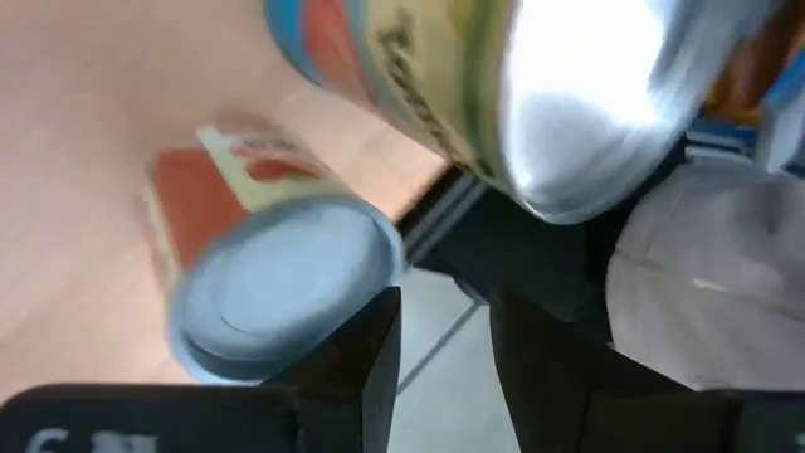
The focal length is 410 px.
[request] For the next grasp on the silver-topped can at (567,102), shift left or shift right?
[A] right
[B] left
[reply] [A] right
